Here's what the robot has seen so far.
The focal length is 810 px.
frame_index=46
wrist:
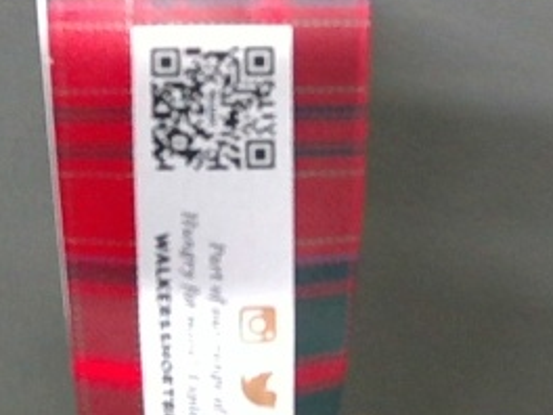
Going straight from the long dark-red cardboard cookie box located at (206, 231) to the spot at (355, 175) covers 20 millimetres.
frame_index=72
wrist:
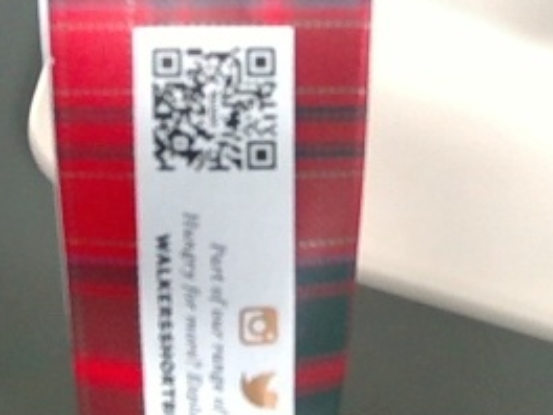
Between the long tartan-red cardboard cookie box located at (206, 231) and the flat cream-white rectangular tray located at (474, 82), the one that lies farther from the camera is the flat cream-white rectangular tray.
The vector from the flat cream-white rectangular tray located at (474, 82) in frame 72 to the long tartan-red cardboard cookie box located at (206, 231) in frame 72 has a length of 340 millimetres.
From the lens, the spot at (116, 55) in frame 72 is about 102 millimetres away.
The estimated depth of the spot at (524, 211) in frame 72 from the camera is 451 millimetres.
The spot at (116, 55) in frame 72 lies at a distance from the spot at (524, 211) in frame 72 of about 383 millimetres.
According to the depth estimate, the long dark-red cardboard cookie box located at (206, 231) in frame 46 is 101 millimetres from the camera.
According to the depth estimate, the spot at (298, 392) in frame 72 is 115 millimetres from the camera.
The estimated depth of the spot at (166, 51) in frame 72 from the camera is 102 millimetres.
